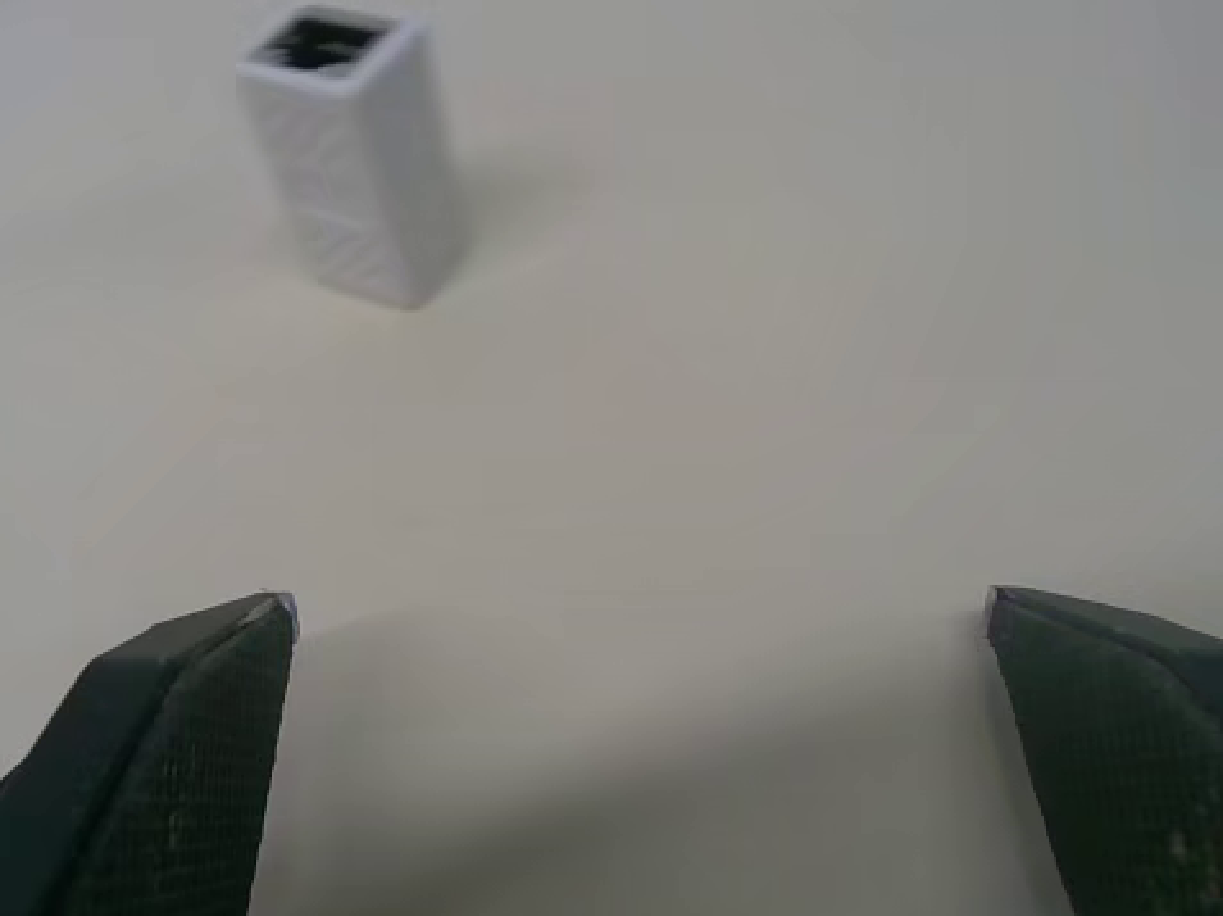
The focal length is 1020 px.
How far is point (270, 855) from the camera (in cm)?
9.3
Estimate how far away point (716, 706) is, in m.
0.10
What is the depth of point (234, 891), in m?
0.08
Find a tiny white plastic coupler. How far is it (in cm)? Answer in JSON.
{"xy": [355, 150], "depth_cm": 11.5}
